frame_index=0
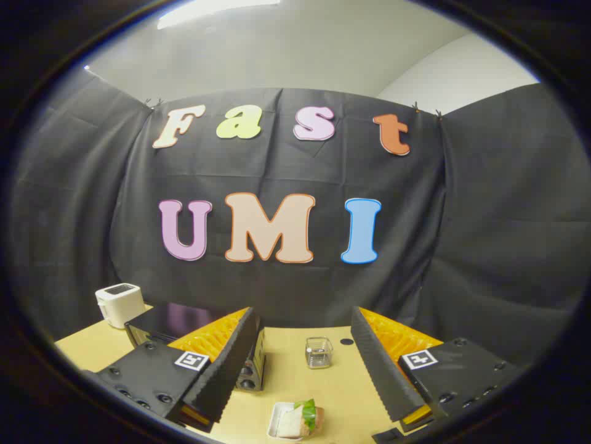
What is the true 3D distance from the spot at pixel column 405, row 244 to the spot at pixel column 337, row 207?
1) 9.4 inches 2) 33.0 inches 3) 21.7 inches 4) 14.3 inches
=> 4
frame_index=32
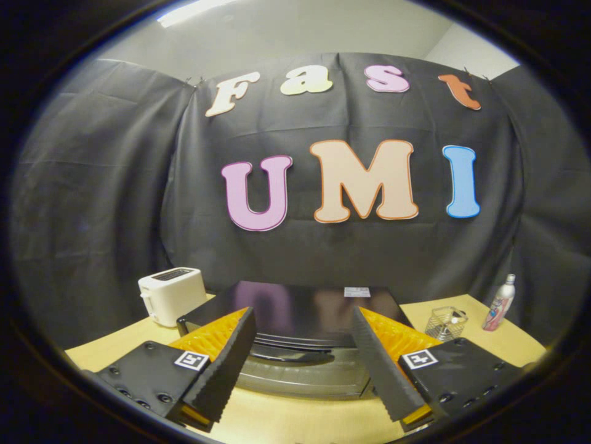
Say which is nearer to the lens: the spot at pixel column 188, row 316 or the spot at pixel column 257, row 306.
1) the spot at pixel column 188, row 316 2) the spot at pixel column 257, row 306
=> 1
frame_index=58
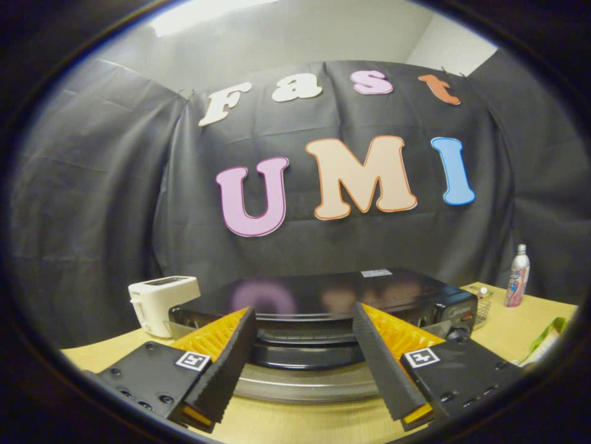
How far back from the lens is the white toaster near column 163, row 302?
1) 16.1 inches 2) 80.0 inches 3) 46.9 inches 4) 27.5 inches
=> 1
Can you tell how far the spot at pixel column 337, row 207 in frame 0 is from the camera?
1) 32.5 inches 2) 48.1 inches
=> 1
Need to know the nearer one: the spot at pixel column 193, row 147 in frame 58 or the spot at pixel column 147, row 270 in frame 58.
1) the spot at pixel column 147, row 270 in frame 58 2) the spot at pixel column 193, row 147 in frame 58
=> 1
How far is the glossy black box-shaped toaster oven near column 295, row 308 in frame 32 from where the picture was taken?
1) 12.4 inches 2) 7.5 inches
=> 1
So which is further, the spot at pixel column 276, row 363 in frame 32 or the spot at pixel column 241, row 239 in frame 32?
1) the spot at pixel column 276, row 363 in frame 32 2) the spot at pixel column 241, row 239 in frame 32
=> 2
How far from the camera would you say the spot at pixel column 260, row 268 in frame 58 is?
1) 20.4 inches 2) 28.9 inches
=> 2
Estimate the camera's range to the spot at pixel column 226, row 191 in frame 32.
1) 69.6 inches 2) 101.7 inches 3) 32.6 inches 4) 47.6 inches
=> 3
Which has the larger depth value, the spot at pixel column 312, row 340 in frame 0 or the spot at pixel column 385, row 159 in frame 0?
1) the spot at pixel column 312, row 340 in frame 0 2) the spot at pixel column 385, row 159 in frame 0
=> 2
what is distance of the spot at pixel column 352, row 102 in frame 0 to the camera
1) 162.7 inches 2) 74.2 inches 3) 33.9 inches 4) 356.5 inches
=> 3
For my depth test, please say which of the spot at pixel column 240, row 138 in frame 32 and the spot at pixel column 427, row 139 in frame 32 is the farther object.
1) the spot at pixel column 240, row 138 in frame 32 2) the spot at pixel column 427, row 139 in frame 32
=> 1
